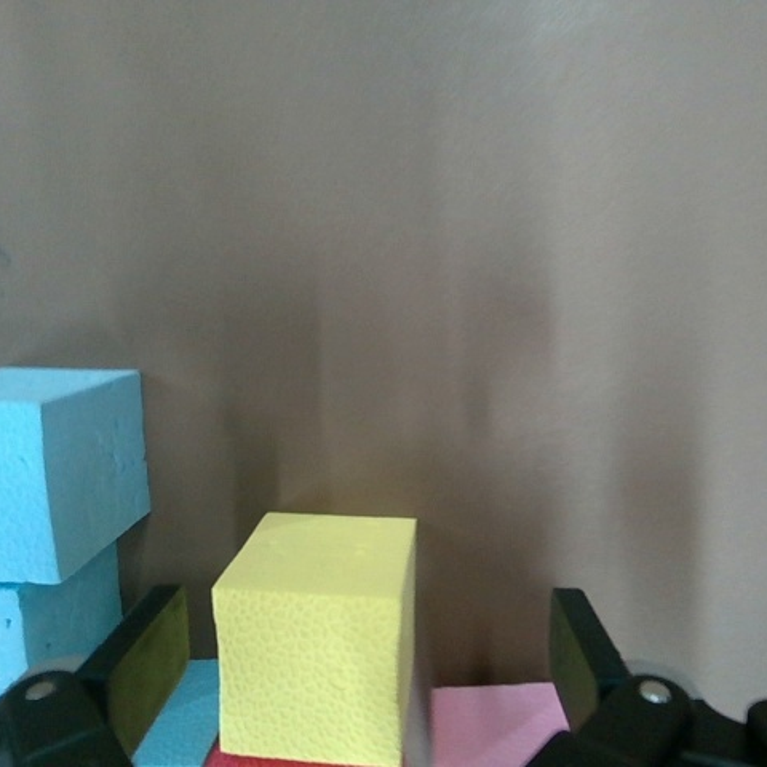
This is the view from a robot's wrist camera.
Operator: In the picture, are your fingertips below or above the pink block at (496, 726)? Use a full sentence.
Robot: The fingertips appear above the pink block at (496, 726) in the picture.
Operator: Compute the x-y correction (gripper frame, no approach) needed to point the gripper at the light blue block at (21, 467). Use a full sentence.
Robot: Aligning the claw with the light blue block at (21, 467) in the gripper frame takes 10.9 cm to the left and 3.6 cm up.
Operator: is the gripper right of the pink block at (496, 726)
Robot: no
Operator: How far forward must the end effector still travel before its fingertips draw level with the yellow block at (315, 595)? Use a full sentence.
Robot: Depth-wise, along the approach, the yellow block at (315, 595) lies in front of the fingers by 1.9 cm.
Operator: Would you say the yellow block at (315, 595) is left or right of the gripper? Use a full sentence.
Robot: Horizontally, the yellow block at (315, 595) is offset from the gripper to the left.
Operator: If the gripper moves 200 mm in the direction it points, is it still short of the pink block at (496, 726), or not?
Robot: no
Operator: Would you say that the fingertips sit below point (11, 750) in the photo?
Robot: No.
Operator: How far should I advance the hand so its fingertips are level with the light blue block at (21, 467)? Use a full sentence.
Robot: The approach depth from the fingertips to the light blue block at (21, 467) is about 2.8 cm.
